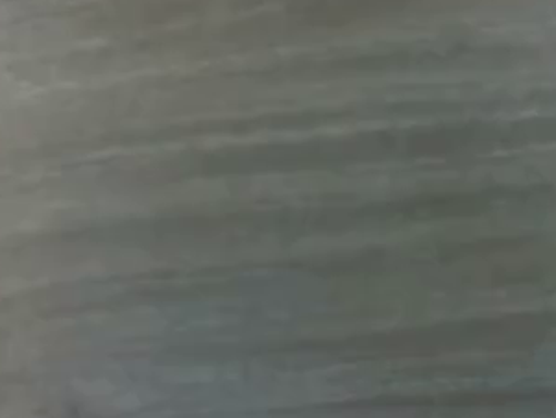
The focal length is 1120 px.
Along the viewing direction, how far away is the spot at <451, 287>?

15.8 cm

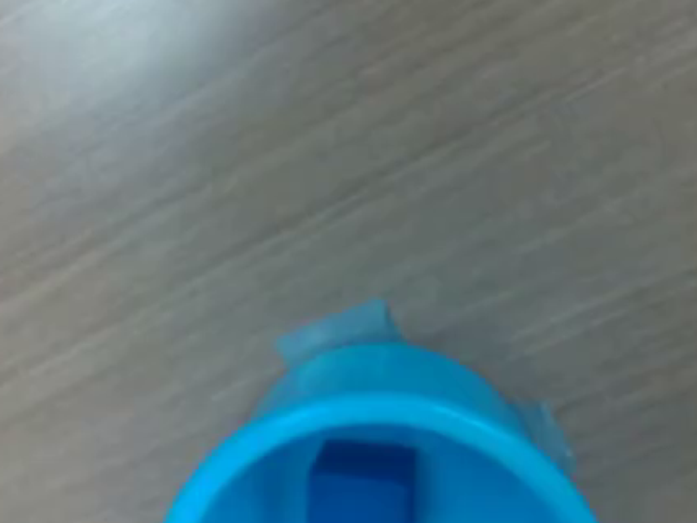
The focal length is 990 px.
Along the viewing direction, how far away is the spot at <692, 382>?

27.4 cm

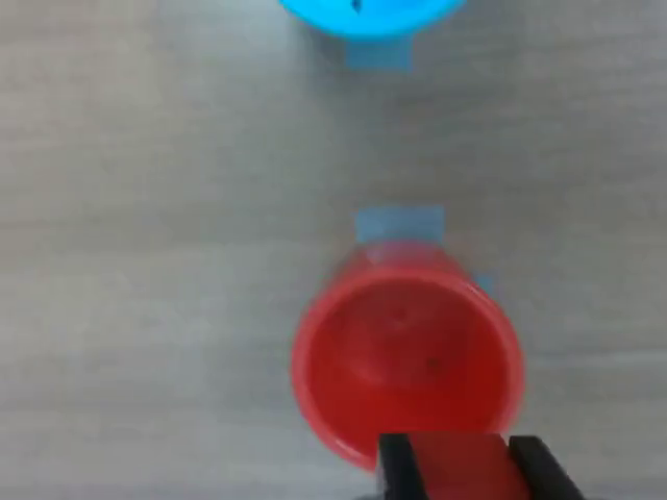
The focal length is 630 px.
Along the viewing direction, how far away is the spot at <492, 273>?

32.5 cm

